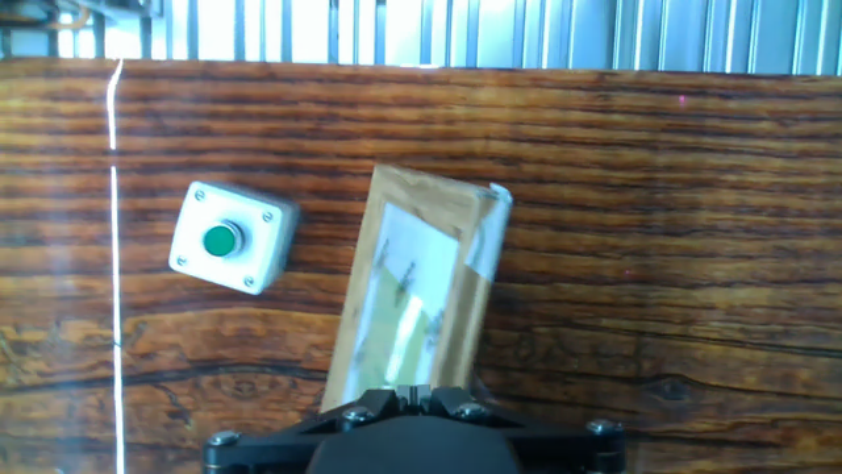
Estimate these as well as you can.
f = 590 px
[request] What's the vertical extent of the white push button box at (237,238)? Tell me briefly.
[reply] I'd say 8.6 cm.
